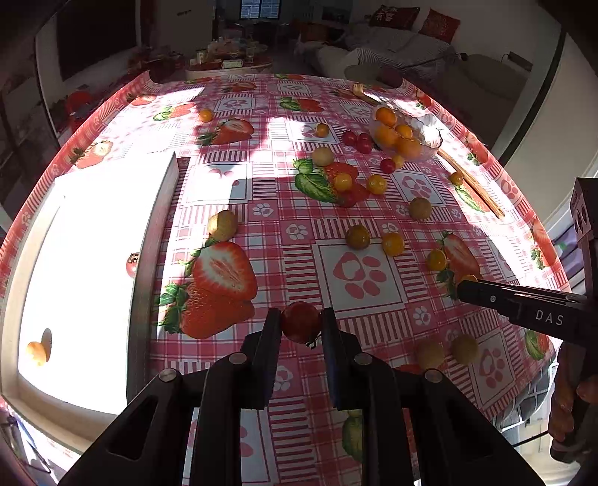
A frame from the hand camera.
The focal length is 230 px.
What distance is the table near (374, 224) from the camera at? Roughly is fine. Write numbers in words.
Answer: twenty-three centimetres
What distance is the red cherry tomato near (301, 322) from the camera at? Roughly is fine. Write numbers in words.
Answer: eleven centimetres
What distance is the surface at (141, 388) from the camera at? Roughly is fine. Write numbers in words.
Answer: eleven centimetres
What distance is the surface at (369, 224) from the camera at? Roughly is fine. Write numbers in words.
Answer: twenty-three centimetres
